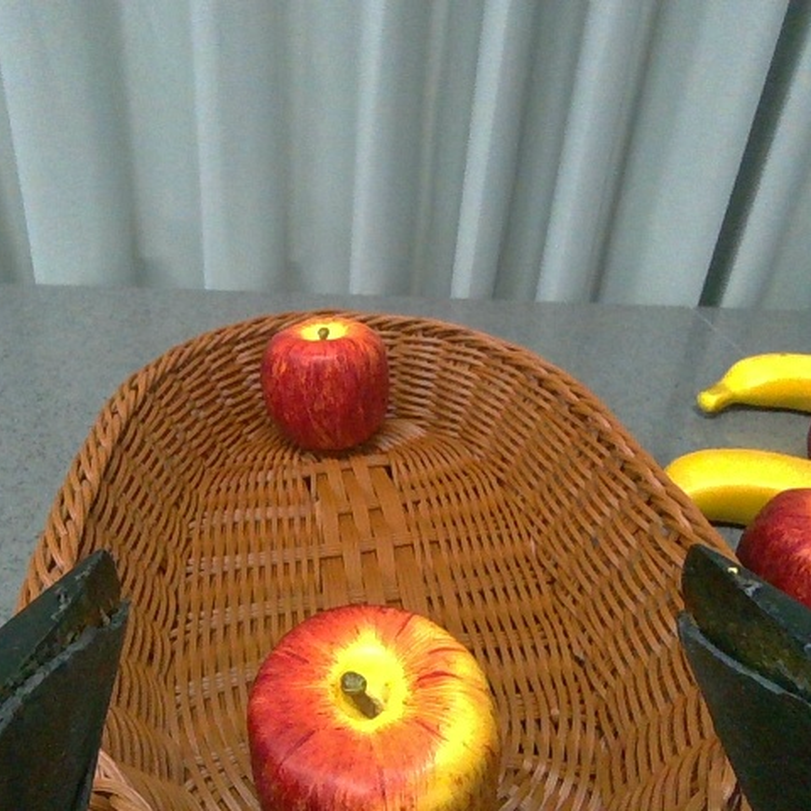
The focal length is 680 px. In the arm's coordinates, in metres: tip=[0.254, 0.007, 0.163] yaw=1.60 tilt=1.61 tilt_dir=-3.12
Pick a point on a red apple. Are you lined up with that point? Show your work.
Red apple: pixel (806, 539)
Where the gripper would land if it went straight down: below the image
Offset right in the image ≈ 0.181 m
Offset up in the image ≈ 0.126 m
Image right, in the arm's axes = (cos(yaw), sin(yaw)) = (cos(1.60), sin(1.60)) = (-0.029, 1.000)
Image up, in the arm's axes = (-sin(yaw), cos(yaw)) = (-1.000, -0.029)
Move = offset right × image right + offset up × image up = 0.181 × (-0.029, 1.000) + 0.126 × (-1.000, -0.029) = (-0.131, 0.177) m
Goal = tip + move = (0.254, 0.007) + (-0.131, 0.177) = (0.123, 0.184) m
Length of the move = √((-0.131)² + 0.177²) = 0.220 m
Lined up (within 0.02 m)? 0.220 ≥ 0.02, so no
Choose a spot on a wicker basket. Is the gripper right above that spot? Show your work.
Wicker basket: pixel (502, 514)
Where the gripper would land if it went straight down: below the image
Offset right in the image ≈ 0.085 m
Offset up in the image ≈ 0.195 m
Image right, in the arm's axes = (cos(yaw), sin(yaw)) = (cos(1.60), sin(1.60)) = (-0.029, 1.000)
Image up, in the arm's axes = (-sin(yaw), cos(yaw)) = (-1.000, -0.029)
Move = offset right × image right + offset up × image up = 0.085 × (-0.029, 1.000) + 0.195 × (-1.000, -0.029) = (-0.197, 0.079) m
Goal = tip + move = (0.254, 0.007) + (-0.197, 0.079) = (0.057, 0.086) m
Length of the move = √((-0.197)² + 0.079²) = 0.212 m
Lined up (within 0.02 m)? 0.212 ≥ 0.02, so no
